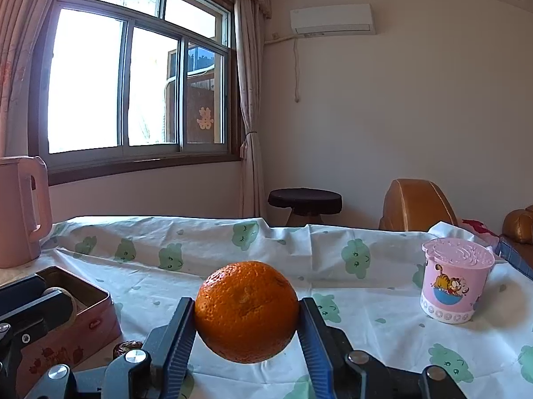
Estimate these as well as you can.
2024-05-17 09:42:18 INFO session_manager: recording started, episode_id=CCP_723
- I'd like to know the distance between the pink cartoon cup at pixel (x=456, y=283) and the stool at pixel (x=305, y=199).
- 177.6 cm
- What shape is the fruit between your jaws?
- Round, like a ball
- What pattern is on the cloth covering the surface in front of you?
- The cloth is white with green cartoon shapes scattered over it.
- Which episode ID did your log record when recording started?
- The log recorded the episode ID CCP_723.
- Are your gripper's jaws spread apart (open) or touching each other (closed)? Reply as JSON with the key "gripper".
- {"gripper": "open"}
- The large orange at pixel (x=246, y=312) width?
- 4.3 cm
